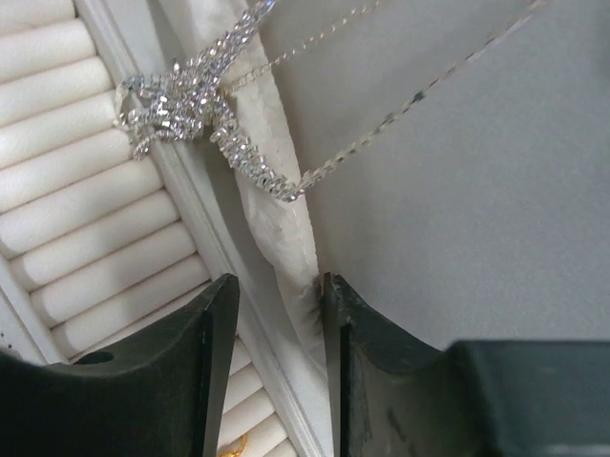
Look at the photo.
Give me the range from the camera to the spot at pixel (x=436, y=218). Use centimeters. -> ~9.6 centimeters
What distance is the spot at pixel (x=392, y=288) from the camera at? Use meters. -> ~0.115 meters
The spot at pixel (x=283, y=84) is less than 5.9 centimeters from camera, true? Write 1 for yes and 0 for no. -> 0
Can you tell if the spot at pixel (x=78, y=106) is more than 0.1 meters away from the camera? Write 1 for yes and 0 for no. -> 1
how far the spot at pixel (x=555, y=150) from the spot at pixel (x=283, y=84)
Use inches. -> ~2.7 inches
